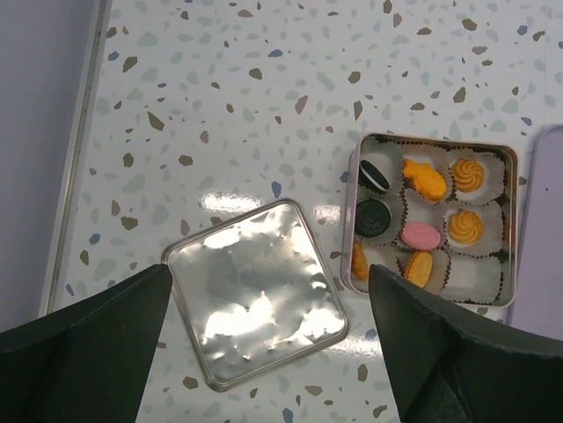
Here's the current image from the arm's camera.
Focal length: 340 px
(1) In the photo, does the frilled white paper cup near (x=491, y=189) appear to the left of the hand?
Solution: Nope
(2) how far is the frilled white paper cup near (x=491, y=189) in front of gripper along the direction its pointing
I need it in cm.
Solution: Roughly 21.5 centimeters
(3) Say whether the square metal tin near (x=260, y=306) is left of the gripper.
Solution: Yep
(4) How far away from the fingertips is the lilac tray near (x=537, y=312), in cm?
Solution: Roughly 41.9 centimeters
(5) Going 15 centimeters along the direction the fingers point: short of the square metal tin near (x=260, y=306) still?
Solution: Nope
